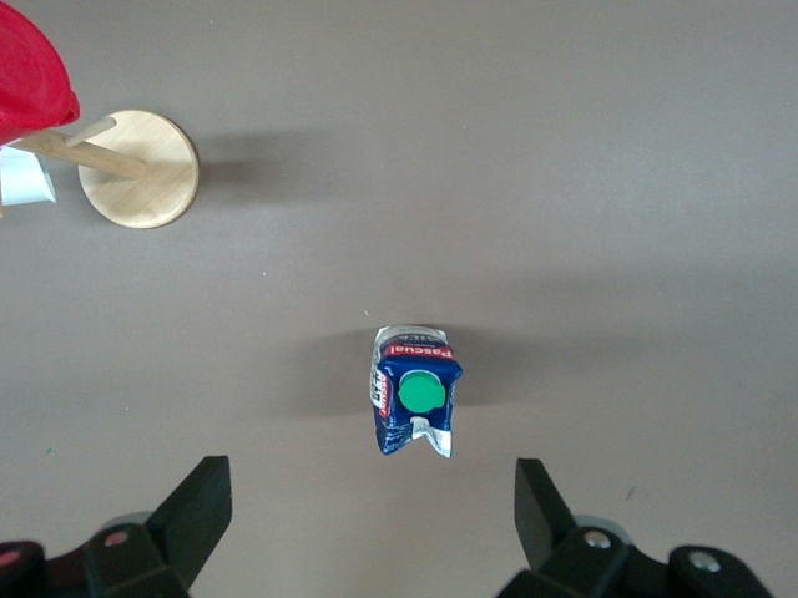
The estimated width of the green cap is 34 mm.
